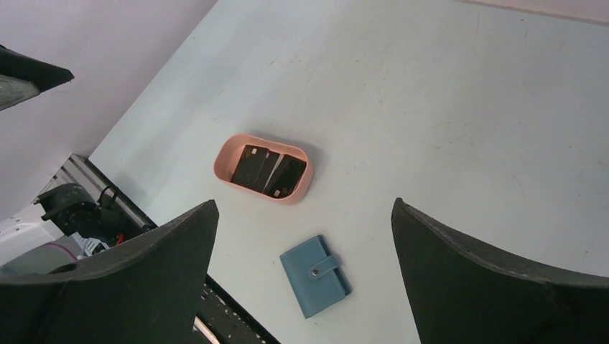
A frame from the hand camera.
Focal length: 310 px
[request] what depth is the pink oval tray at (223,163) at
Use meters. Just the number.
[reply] 0.607
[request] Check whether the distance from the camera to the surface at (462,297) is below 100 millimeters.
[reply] Yes.
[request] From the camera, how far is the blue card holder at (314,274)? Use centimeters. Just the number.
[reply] 47.2
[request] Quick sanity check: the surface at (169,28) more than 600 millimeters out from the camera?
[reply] Yes.
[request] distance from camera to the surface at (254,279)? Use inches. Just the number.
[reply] 20.5
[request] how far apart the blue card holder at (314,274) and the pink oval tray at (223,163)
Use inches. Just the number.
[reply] 11.0
